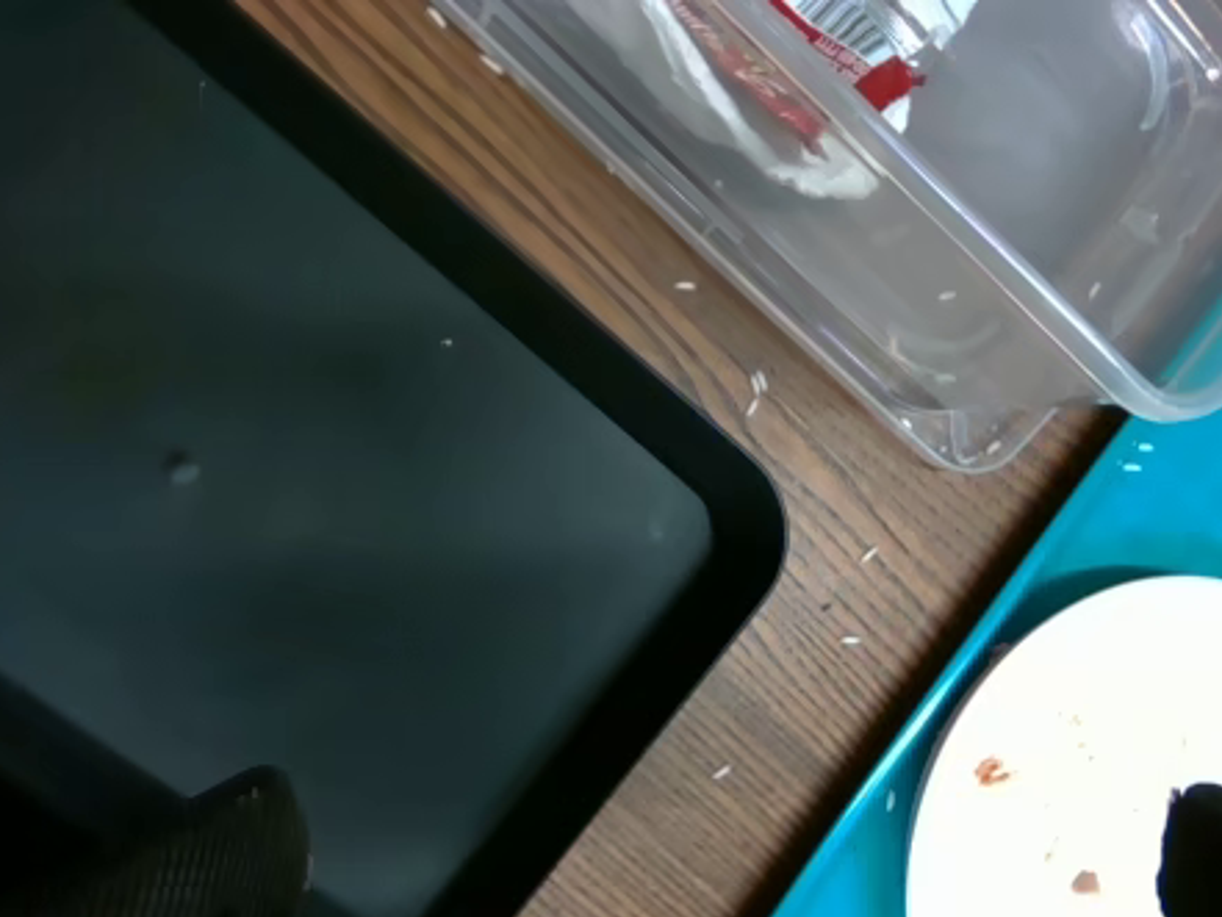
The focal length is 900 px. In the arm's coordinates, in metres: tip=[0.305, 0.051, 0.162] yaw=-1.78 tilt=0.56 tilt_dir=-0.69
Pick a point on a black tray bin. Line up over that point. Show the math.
Black tray bin: pixel (184, 447)
Going straight down, the gripper lands at: (569, 635)
Error right in the image ≈ -0.100 m
Error up in the image ≈ 0.050 m
Image right, in the arm's axes = (cos(yaw), sin(yaw)) = (cos(-1.78), sin(-1.78)) = (-0.208, -0.978)
Image up, in the arm's axes = (-sin(yaw), cos(yaw)) = (0.978, -0.208)
Move = error right * image right + error up * image up = -0.100 * (-0.208, -0.978) + 0.050 * (0.978, -0.208) = (0.070, 0.087) m
Goal = tip + move = (0.305, 0.051) + (0.070, 0.087) = (0.375, 0.138) m
Length of the move = sqrt(0.070^2 + 0.087^2) = 0.112 m
Lined up to begin with (within 0.02 m)? 0.112 >= 0.02, so no
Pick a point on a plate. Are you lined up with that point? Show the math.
Plate: pixel (1151, 749)
Going straight down, the gripper lands at: (569, 635)
Error right in the image ≈ 0.192 m
Error up in the image ≈ -0.041 m
Image right, in the arm's axes = (cos(yaw), sin(yaw)) = (cos(-1.78), sin(-1.78)) = (-0.208, -0.978)
Image up, in the arm's axes = (-sin(yaw), cos(yaw)) = (0.978, -0.208)
Move = error right * image right + error up * image up = 0.192 * (-0.208, -0.978) + (-0.041) * (0.978, -0.208) = (-0.080, -0.179) m
Goal = tip + move = (0.305, 0.051) + (-0.080, -0.179) = (0.225, -0.128) m
Length of the move = sqrt((-0.080)^2 + (-0.179)^2) = 0.196 m
Lined up (within 0.02 m)? 0.196 >= 0.02, so no
